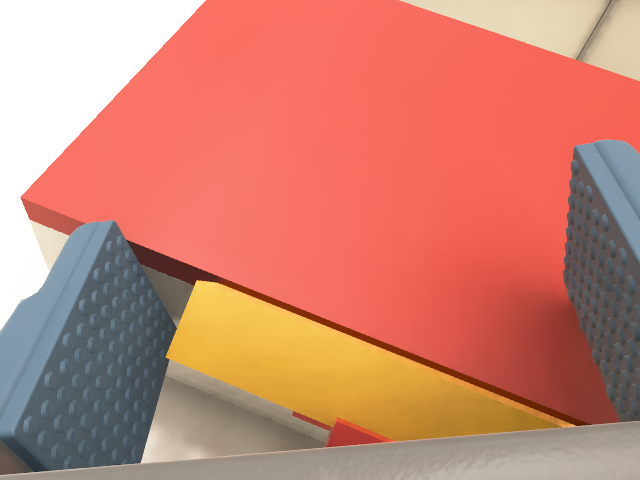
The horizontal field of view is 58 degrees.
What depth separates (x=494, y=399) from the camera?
0.108 meters

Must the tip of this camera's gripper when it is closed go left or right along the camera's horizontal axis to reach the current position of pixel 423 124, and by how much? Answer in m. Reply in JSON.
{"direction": "right", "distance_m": 0.024}

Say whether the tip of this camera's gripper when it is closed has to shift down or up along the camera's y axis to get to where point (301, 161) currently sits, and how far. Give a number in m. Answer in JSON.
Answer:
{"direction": "up", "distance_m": 0.023}

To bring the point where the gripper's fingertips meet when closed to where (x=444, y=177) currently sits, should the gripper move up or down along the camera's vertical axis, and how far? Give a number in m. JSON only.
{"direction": "up", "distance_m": 0.019}

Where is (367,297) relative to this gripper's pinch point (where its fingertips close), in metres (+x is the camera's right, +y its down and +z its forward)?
(0.005, 0.011, 0.000)

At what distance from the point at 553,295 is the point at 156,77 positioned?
12.1 centimetres

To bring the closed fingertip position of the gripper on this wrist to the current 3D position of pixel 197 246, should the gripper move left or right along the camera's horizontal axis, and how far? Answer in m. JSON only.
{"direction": "left", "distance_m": 0.034}

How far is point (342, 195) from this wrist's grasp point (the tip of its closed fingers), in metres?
0.022

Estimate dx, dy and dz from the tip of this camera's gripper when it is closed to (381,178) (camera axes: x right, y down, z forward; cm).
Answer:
(1.0, -1.9, 2.3)

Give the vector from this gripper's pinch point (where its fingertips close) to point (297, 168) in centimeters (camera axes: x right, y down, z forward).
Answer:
(-1.2, -2.1, 2.0)

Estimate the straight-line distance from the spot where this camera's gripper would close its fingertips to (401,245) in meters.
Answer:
0.017

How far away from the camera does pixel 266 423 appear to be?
0.591ft

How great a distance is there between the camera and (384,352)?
0.118 meters

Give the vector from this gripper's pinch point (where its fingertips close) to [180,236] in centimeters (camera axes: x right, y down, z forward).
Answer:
(-3.8, -0.3, 0.3)

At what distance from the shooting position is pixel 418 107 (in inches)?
6.81

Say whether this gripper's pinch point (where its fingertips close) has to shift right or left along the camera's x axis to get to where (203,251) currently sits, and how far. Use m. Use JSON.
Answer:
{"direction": "left", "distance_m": 0.032}

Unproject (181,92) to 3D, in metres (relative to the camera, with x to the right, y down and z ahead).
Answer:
(-0.039, -0.041, 0.162)

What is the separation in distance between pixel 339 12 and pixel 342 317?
116 mm

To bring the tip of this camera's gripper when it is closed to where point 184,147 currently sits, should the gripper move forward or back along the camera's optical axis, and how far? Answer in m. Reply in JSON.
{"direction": "forward", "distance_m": 0.019}

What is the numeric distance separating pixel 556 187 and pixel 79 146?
0.127 metres
